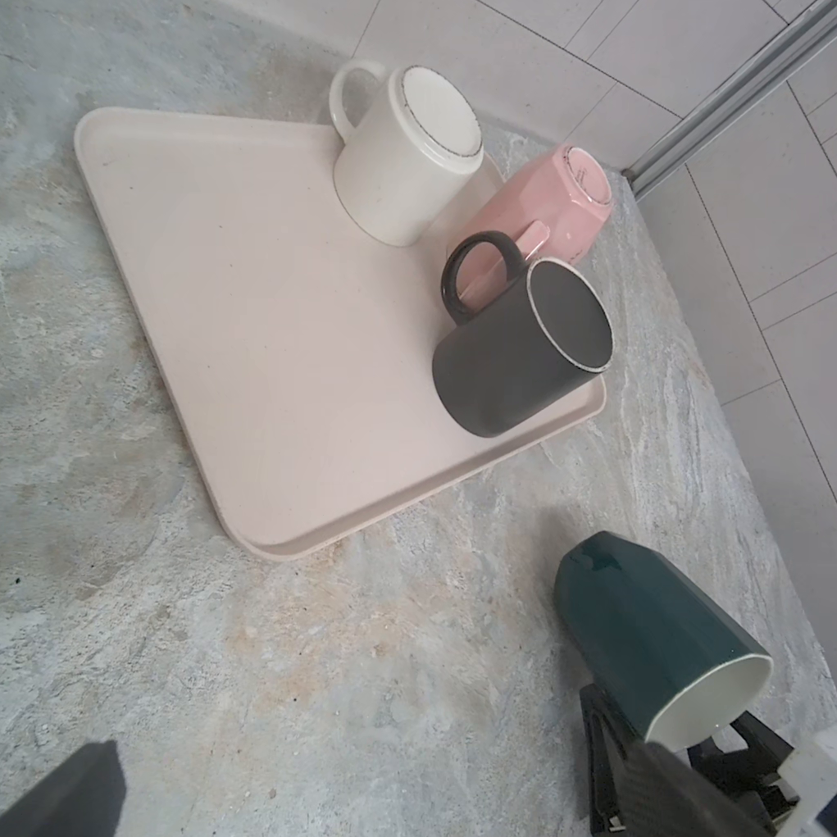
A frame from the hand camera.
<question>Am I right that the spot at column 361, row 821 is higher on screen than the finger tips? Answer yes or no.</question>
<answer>No.</answer>
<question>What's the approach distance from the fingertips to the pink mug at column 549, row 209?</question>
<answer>It's 35cm.</answer>
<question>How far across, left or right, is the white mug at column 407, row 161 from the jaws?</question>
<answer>About 2cm right, I think.</answer>
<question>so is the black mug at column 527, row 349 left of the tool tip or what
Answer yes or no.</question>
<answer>No.</answer>
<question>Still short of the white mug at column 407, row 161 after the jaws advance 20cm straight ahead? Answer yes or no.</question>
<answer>Yes.</answer>
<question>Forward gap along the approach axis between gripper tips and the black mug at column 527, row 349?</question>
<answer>That'd be 26cm.</answer>
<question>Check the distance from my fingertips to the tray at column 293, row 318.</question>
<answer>My estimate: 29cm.</answer>
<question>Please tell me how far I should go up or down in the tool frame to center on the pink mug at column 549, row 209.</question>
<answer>It's 5cm up.</answer>
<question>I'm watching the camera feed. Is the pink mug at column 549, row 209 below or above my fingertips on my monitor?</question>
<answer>The pink mug at column 549, row 209 appears above the fingertips in the photo.</answer>
